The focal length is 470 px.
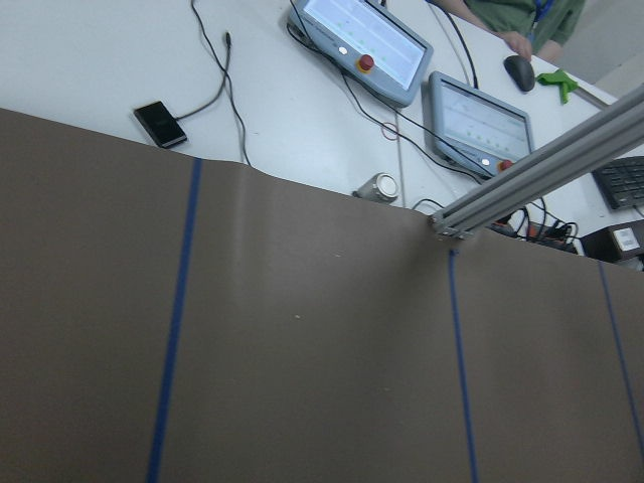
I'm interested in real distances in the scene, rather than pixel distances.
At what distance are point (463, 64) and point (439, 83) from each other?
0.577ft

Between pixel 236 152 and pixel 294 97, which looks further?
pixel 294 97

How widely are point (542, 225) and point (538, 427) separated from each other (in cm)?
48.7

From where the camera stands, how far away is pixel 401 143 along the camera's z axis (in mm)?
934

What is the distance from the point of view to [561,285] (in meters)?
0.83

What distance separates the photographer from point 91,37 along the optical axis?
0.69 metres

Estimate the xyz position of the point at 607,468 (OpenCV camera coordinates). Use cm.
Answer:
(44.4, 35.0, 72.2)

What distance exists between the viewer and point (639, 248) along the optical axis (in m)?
1.09

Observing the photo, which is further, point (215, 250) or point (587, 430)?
point (587, 430)

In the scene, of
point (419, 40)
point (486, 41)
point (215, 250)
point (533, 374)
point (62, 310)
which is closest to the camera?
point (62, 310)

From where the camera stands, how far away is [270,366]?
521mm

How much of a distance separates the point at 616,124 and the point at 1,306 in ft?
2.07

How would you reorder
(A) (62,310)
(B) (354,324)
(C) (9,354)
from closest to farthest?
1. (C) (9,354)
2. (A) (62,310)
3. (B) (354,324)

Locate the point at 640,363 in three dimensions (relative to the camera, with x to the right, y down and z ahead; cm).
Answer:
(59.1, 22.3, 86.3)

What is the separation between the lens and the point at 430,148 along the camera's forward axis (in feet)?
3.19

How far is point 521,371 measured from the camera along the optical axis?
705 mm

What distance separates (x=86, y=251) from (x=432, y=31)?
984 millimetres

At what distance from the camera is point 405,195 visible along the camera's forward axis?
88.4cm

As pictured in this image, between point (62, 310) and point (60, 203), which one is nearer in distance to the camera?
point (62, 310)

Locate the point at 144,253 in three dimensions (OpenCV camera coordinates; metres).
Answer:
(-0.190, 0.010, 0.501)

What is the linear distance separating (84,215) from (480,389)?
0.55 meters

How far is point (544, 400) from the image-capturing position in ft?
2.32

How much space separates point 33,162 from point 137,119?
0.22m
